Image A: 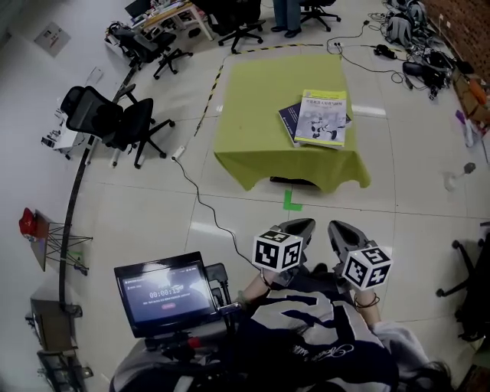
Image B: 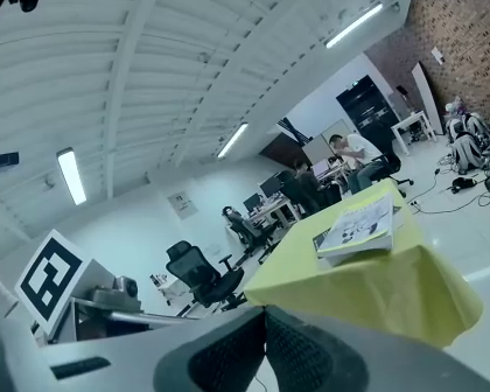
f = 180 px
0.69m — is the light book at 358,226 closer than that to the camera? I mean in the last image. yep
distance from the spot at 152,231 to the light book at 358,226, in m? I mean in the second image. around 3.8m
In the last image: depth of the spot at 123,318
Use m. around 0.1m
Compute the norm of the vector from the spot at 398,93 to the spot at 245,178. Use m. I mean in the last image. around 5.6m
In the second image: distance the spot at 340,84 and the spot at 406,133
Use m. around 2.6m
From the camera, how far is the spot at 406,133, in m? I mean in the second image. around 3.7m
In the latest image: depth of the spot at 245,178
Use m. around 5.2m
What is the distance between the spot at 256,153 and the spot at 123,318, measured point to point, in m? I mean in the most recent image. around 5.8m
